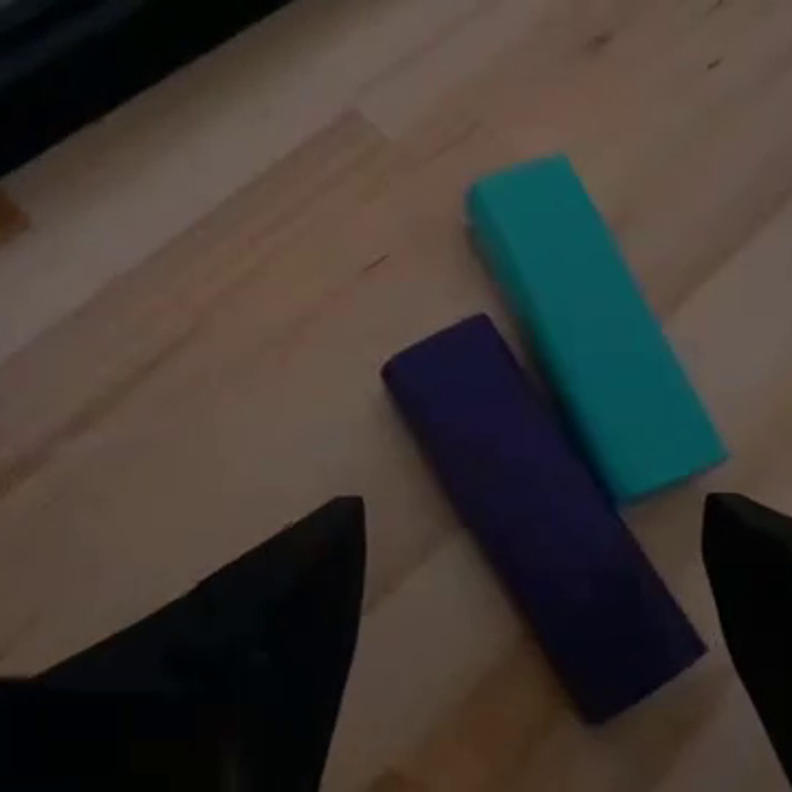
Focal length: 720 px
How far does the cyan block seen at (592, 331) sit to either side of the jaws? Approximately 0.5 inches right.
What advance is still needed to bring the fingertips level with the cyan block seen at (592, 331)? 1.4 inches or so.
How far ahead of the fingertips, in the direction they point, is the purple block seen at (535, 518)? About 0.5 inches.
